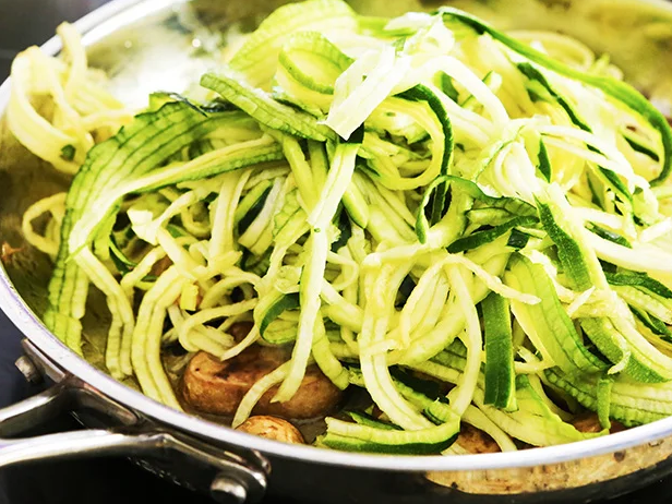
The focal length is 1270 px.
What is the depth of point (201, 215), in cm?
41.7
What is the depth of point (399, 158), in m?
0.396
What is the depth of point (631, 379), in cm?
37.1
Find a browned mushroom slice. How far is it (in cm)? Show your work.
Position in the image: (241, 376)
Edges: (183, 376), (342, 395)
Size in the image = sqrt((342 - 183)**2 + (395 - 376)**2) = 160 px
Real size ~ 4.8 cm
Distance from the camera = focal length * real size / size in the image = 1270 * 4.8 / 160 = 38.1 cm
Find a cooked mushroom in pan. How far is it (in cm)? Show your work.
Position in the image: (272, 429)
Edges: (242, 422), (302, 436)
Size in the image = sqrt((302 - 242)**2 + (436 - 422)**2) = 62 px
Real size ~ 1.8 cm
Distance from the camera = focal length * real size / size in the image = 1270 * 1.8 / 62 = 36.9 cm
